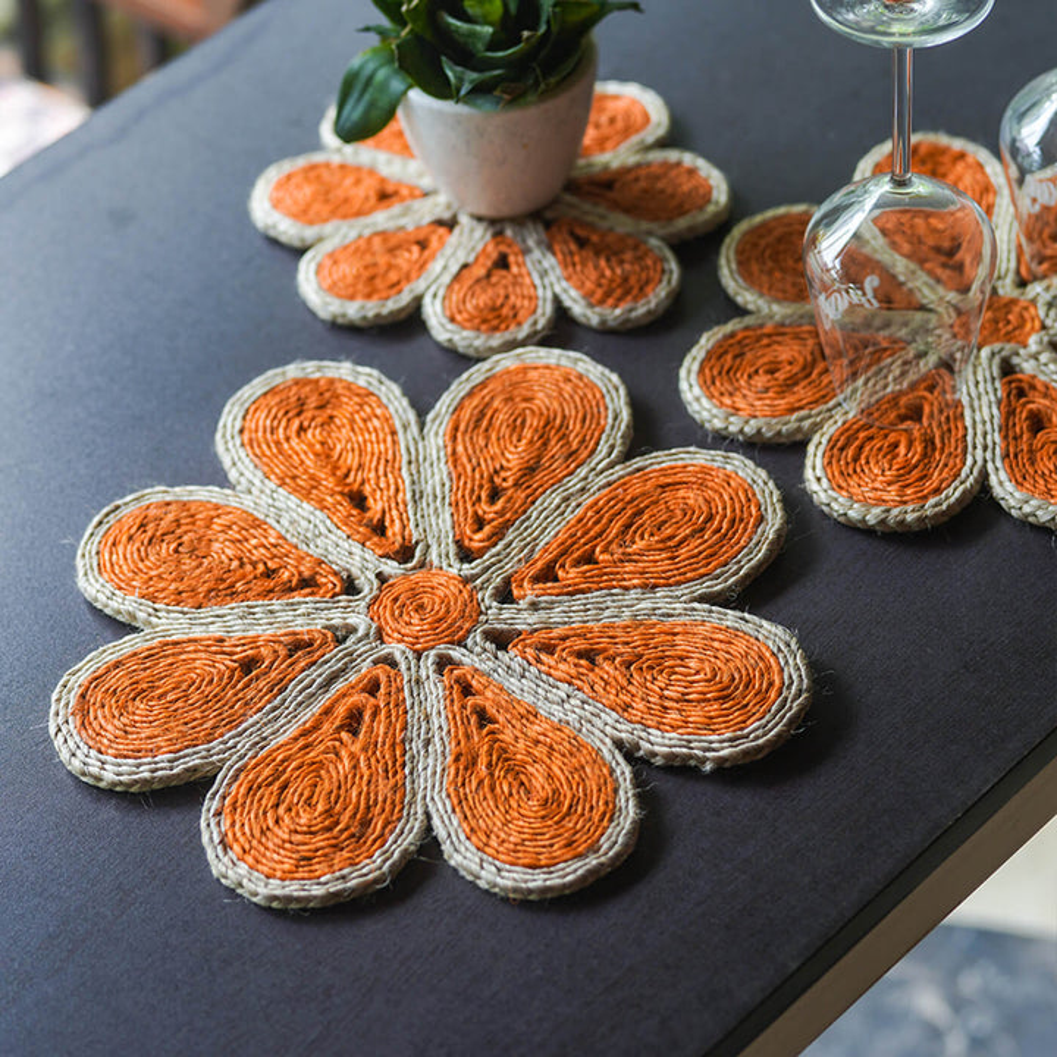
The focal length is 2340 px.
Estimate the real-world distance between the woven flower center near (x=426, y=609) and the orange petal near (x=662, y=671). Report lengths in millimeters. Just about 117 millimeters.
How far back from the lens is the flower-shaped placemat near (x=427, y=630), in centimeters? It's roughly 107.8 centimeters from the lens.
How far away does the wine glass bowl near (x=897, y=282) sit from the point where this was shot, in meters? 1.137 meters from the camera.
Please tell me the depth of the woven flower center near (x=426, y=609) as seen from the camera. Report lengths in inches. The depth is 42.7 inches.
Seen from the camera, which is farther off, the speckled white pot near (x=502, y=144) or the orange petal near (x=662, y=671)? The speckled white pot is further away.
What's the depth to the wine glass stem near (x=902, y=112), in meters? It's about 1.105 meters away.
